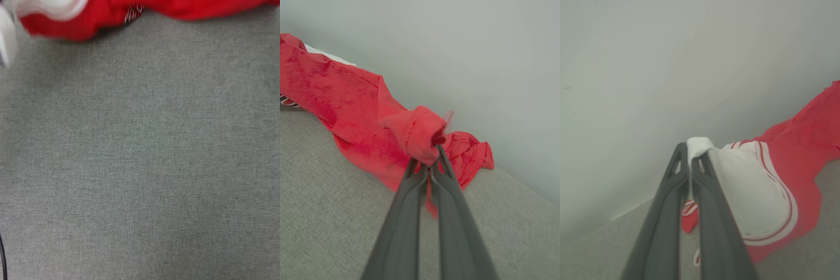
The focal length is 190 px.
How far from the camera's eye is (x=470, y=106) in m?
0.39

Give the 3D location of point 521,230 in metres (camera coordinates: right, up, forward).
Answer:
(0.126, -0.112, 0.231)

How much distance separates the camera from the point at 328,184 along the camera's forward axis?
0.673 feet

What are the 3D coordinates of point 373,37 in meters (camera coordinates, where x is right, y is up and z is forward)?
(-0.103, 0.230, 0.423)

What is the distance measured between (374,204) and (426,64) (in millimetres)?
297

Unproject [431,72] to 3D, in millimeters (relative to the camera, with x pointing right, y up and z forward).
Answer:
(24, 140, 393)

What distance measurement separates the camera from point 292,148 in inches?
8.62

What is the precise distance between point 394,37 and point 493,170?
32.7 centimetres

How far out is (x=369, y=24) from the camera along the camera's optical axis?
0.41 meters

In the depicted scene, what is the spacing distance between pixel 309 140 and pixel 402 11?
28.6 centimetres

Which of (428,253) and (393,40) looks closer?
(428,253)

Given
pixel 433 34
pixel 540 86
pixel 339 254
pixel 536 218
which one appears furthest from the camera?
pixel 433 34

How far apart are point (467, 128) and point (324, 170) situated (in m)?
0.31

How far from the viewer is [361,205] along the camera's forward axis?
201 mm

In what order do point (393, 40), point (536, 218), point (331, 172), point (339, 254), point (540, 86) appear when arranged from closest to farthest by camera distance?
point (339, 254) → point (331, 172) → point (536, 218) → point (540, 86) → point (393, 40)

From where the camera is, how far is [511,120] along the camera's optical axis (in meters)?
0.36

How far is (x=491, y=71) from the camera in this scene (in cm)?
32.4

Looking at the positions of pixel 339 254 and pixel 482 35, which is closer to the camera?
pixel 339 254

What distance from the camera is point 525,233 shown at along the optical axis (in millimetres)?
230

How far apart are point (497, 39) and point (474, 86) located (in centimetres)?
9.2

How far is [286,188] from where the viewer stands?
7.60 inches

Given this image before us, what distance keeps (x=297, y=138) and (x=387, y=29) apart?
0.957ft

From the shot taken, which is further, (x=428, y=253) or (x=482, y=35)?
(x=482, y=35)
